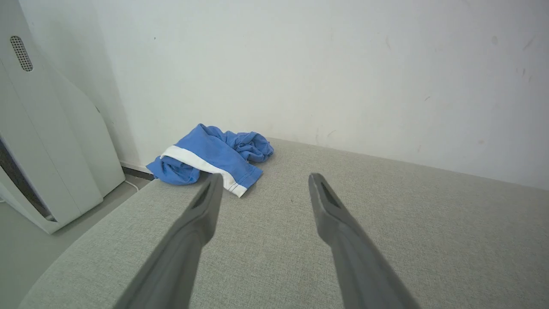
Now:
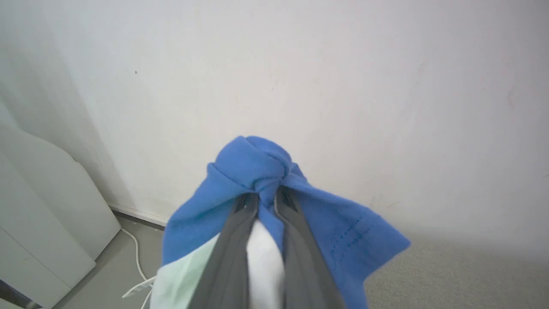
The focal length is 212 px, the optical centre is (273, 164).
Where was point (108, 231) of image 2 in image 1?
[116, 177]
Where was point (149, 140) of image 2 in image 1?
[159, 92]
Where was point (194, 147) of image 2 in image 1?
[192, 96]
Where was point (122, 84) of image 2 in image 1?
[144, 47]
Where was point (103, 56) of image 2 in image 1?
[132, 26]
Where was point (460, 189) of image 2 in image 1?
[372, 114]
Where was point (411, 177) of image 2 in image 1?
[339, 107]
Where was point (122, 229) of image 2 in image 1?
[125, 181]
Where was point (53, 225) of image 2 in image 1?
[76, 155]
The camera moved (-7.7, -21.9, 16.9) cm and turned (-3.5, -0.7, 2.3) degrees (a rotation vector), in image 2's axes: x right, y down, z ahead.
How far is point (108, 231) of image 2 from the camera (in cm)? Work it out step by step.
Same point in image 1: (116, 177)
Lens distortion: small
With the camera's turn undone = (116, 177) rotated by (3.5, 0.7, -2.3) degrees = (121, 170)
Shift in y = 170 - 231 = -61 px
Pixels from centre = 170 - 164 = 6 px
Depth = (focal length * move down - pixels from centre * move ahead) / shift = (212 * (-21.9) - 6 * 16.9) / (-61) = (-4642.8 - 101.4) / (-61) = -4744.2 / (-61) = 77.8 cm
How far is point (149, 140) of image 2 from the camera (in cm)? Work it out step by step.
Same point in image 1: (159, 92)
Lens distortion: small
With the camera's turn undone = (159, 92) rotated by (3.5, 0.7, -2.3) degrees = (157, 82)
Shift in y = 82 - 140 = -58 px
Pixels from centre = 82 - 164 = -82 px
Depth = (focal length * move down - pixels from centre * move ahead) / shift = (212 * (-21.9) - (-82) * 16.9) / (-58) = (-4642.8 - (-1385.8)) / (-58) = -3257 / (-58) = 56.2 cm
